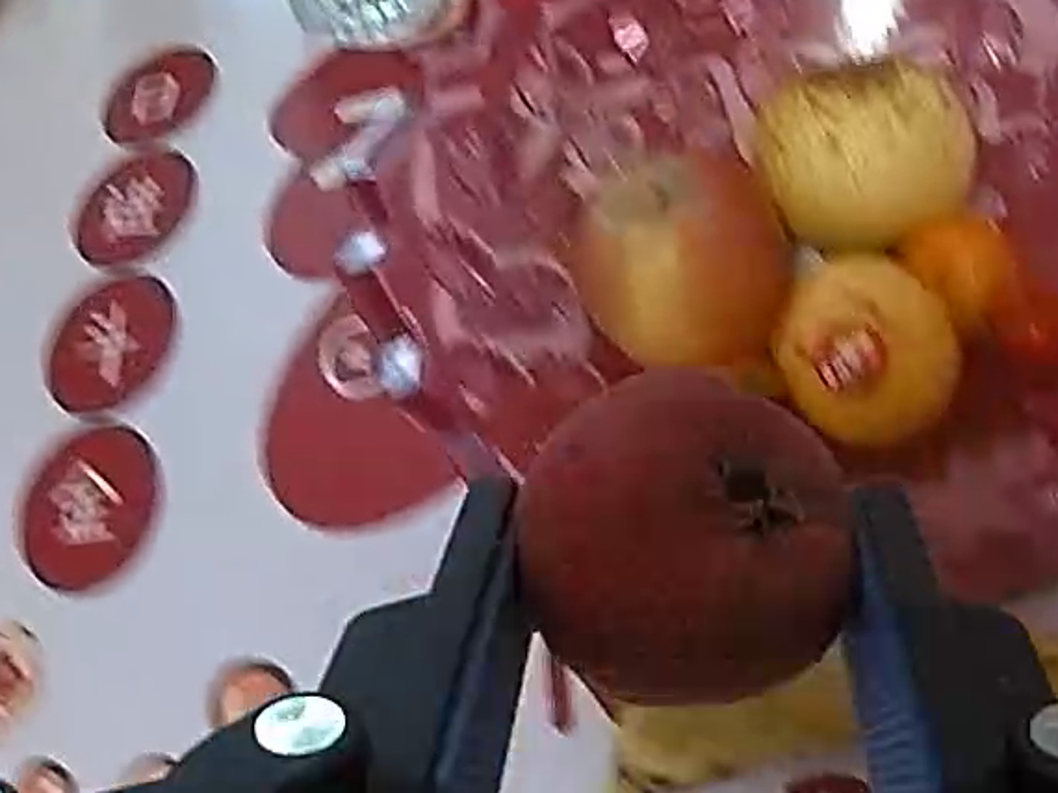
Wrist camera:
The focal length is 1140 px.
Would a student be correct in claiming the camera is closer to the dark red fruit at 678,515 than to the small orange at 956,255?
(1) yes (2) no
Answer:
(1) yes
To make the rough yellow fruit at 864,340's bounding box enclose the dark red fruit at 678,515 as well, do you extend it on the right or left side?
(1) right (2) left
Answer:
(2) left
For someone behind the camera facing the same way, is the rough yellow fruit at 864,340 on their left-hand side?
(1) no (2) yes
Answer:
(1) no
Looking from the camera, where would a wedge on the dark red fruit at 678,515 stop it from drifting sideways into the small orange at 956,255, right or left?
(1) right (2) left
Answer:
(1) right
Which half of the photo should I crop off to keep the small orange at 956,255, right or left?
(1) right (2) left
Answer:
(2) left
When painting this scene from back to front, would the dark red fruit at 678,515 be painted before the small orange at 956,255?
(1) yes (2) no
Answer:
(2) no
